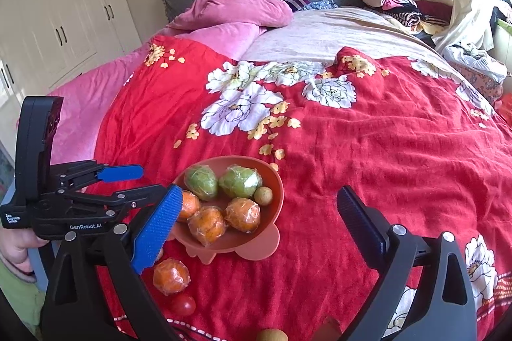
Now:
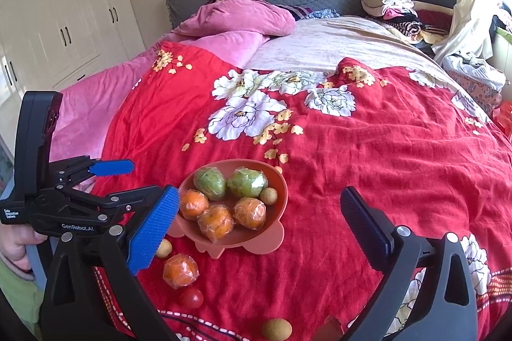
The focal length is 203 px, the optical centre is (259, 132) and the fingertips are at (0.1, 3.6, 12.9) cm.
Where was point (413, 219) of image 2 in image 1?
[419, 219]
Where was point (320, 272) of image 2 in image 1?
[319, 279]
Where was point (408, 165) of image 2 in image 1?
[414, 160]
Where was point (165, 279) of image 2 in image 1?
[155, 285]
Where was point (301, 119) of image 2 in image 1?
[299, 111]
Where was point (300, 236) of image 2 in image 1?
[297, 240]
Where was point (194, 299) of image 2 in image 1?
[185, 306]
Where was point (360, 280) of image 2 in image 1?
[363, 289]
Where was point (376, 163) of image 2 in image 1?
[379, 158]
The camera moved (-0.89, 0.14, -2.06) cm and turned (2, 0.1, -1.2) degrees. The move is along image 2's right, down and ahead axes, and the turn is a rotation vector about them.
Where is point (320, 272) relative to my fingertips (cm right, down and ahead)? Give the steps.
In image 1: (319, 279)
Lens distortion: too large to triangulate
Depth by eye ≈ 15.4 cm
Right of the camera ≈ 6.0 cm
Down from the camera ≈ 13.5 cm
From the fingertips = (right, down, depth) − fingertips = (6.0, 13.5, 15.4) − (0.1, 3.6, 12.9) = (5.9, 9.9, 2.5) cm
Between the fingers? no
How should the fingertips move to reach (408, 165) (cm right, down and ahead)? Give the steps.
In image 1: (414, 160)
Lens distortion: too large to triangulate
Depth by eye ≈ 21.6 cm
Right of the camera ≈ 20.2 cm
Down from the camera ≈ 4.5 cm
From the fingertips = (right, down, depth) − fingertips = (20.2, 4.5, 21.6) − (0.1, 3.6, 12.9) = (20.1, 0.9, 8.7) cm
Between the fingers? no
